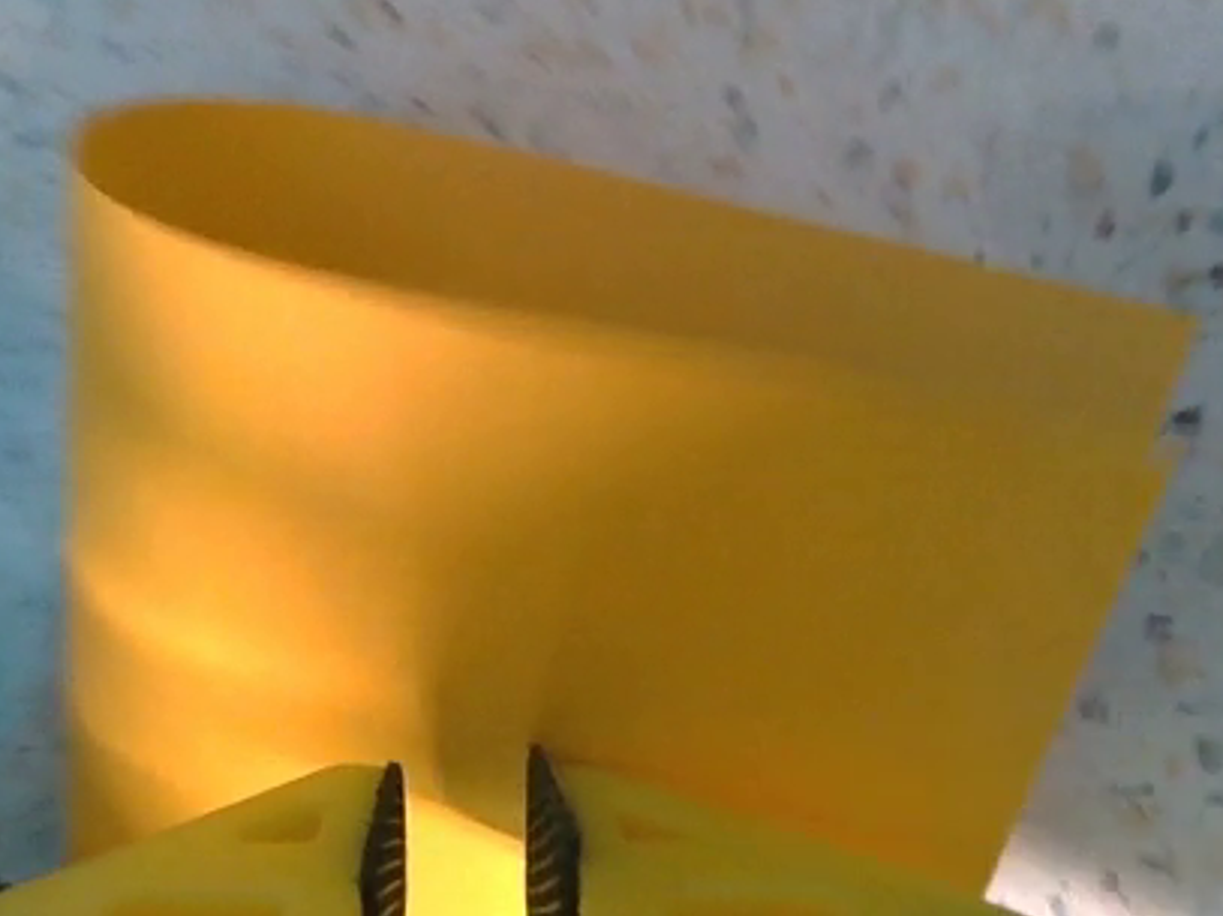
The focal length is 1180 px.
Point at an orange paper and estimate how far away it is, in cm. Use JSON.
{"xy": [482, 451], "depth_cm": 10.1}
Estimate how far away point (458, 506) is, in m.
0.103
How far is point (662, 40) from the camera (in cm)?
10.4
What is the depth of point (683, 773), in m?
0.102
